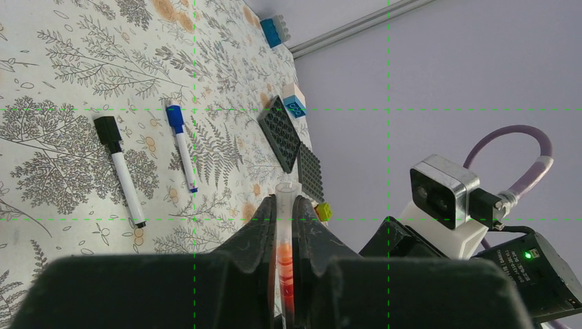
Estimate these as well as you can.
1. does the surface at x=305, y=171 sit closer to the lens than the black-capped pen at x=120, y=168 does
Nope
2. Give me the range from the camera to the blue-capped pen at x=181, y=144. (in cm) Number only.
34.1
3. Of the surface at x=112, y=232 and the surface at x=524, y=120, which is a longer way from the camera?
surface at x=524, y=120
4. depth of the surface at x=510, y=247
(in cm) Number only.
23.1
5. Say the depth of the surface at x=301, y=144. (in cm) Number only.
71.4
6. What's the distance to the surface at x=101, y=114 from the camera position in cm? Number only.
26.6
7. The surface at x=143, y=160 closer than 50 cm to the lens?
Yep
